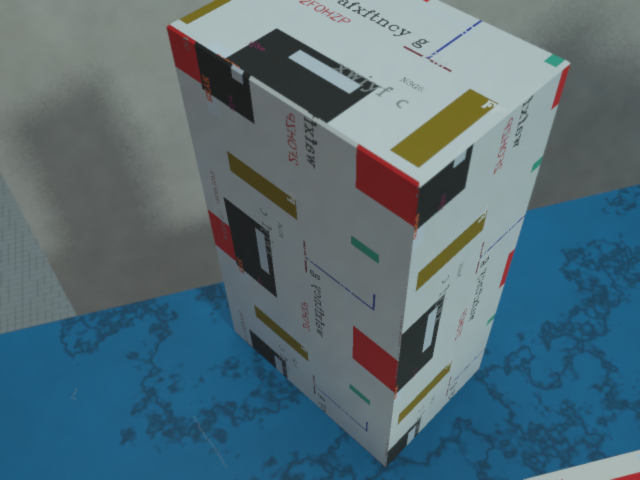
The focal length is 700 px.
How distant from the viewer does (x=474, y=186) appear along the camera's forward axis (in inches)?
7.14

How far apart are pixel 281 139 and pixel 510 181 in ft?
0.22

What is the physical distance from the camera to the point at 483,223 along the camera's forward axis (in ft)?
0.67

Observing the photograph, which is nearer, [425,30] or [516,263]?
[425,30]

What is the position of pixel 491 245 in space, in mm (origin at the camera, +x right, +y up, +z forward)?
(54, -2, 221)

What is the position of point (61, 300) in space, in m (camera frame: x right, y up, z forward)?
(-0.509, -0.119, 1.373)

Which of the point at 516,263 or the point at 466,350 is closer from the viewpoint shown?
the point at 466,350

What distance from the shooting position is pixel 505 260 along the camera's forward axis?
0.24 m

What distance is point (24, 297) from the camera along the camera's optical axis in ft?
4.53

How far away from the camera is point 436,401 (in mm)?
283

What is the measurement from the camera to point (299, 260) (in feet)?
0.74

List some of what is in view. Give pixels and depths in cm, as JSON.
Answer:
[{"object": "box", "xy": [365, 190], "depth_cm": 17.3}]

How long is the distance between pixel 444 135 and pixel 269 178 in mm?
61

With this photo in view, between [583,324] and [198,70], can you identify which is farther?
[583,324]

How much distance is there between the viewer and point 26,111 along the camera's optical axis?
0.54 meters

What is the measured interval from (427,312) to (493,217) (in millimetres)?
34

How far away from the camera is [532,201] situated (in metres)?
0.82

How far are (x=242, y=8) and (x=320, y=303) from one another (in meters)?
0.10
